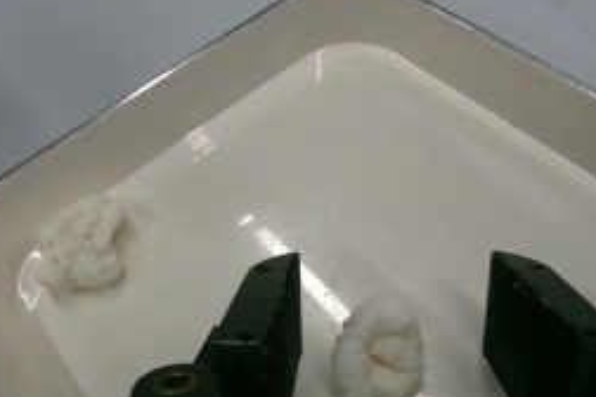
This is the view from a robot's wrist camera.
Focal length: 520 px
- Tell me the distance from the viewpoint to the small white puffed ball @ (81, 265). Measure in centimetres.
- About 12.6 centimetres
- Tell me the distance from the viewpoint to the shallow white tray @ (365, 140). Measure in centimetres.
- About 14.9 centimetres
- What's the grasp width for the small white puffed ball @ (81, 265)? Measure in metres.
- About 0.018 metres
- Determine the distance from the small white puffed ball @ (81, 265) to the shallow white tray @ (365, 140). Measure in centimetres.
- About 8.2 centimetres
